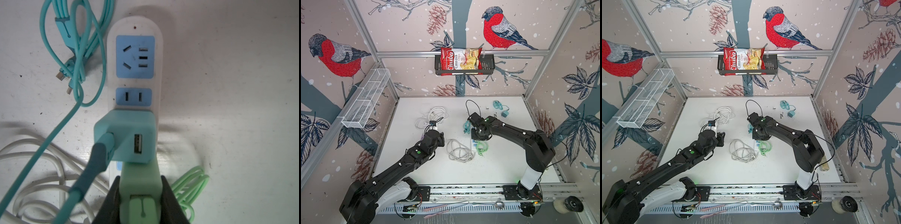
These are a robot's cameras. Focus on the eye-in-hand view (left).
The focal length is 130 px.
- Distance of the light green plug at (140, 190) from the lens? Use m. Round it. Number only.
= 0.07
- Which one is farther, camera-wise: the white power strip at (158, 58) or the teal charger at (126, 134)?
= white power strip
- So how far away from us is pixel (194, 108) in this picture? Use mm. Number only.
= 150
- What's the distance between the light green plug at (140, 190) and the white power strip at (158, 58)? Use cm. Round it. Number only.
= 9
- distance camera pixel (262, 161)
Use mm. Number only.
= 166
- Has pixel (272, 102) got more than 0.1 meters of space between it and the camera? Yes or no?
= Yes.
